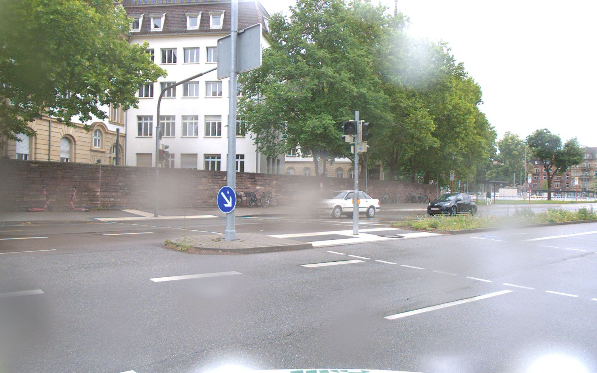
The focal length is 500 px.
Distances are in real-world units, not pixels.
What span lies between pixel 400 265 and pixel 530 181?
59484 millimetres

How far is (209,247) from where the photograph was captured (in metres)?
10.3

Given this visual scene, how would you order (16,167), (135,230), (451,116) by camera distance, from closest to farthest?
(135,230)
(16,167)
(451,116)

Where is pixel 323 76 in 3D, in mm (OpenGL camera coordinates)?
(1456, 7395, -36580)

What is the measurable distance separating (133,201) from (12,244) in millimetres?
16815

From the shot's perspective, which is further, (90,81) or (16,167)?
(16,167)

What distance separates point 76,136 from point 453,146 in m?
37.4

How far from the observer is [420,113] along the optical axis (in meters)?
40.9

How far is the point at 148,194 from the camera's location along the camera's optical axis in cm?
2806

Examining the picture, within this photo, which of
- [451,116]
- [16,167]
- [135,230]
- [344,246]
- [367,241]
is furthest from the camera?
[451,116]

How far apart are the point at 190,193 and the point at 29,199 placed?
30.0ft

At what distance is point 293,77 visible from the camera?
131 ft

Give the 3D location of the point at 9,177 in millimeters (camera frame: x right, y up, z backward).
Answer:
(-13350, 245, -22799)

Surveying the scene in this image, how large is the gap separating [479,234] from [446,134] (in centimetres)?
3330

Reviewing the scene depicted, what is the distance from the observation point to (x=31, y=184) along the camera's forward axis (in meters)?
23.5

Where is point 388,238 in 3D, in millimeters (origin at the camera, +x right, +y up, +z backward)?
(2342, -1441, -13756)

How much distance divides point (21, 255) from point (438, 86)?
4163 cm

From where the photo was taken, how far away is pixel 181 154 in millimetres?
47952

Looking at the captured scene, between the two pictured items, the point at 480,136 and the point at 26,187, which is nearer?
the point at 26,187

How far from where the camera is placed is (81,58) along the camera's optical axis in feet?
64.9

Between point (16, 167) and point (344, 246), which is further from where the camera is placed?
point (16, 167)

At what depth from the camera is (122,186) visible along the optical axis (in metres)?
26.9

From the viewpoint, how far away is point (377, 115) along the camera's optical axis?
3745 centimetres
